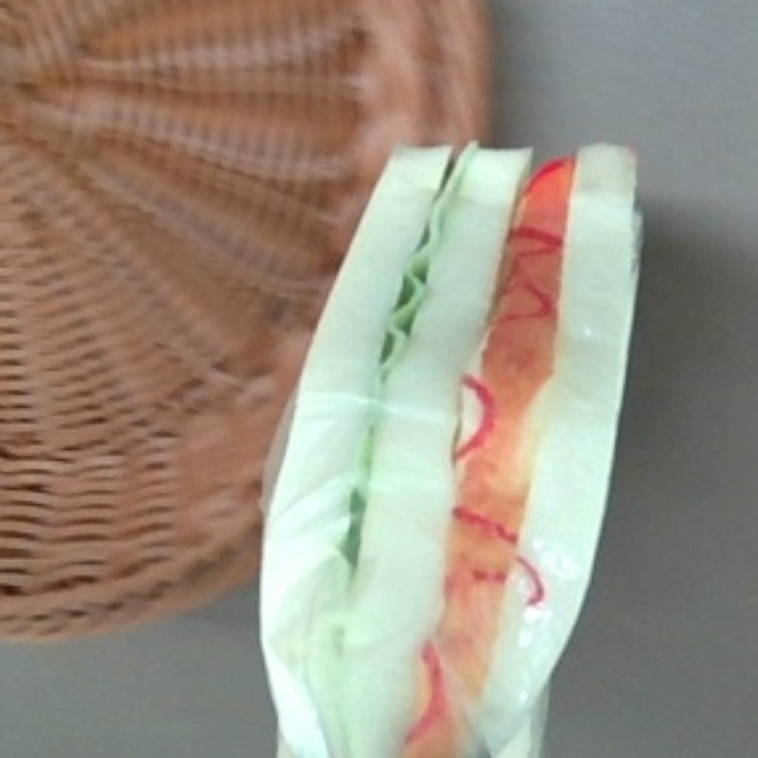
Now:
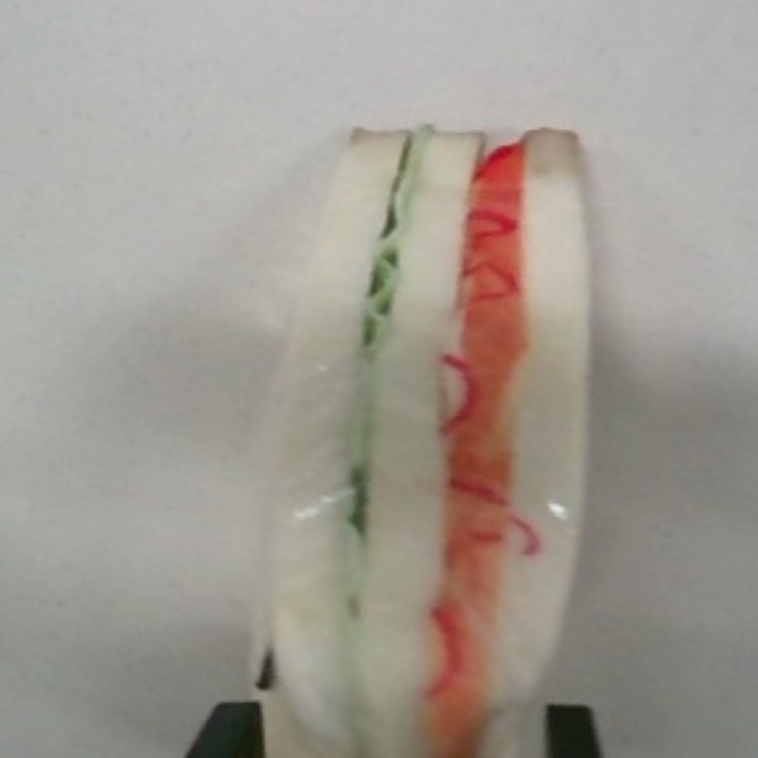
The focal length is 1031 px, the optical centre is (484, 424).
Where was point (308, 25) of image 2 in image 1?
out of view
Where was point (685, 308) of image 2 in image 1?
out of view
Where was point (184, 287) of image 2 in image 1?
out of view
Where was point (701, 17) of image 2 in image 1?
out of view
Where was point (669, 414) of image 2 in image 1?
out of view
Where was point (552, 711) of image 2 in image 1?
on the gripper
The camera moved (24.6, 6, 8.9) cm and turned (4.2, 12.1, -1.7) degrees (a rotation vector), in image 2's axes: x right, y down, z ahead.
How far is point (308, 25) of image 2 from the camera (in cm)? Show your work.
Match in image 1: out of view, so can't triangulate
Depth ≈ 20.0 cm
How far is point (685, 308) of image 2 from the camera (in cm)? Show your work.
Match in image 1: out of view, so can't triangulate
Depth ≈ 21.8 cm
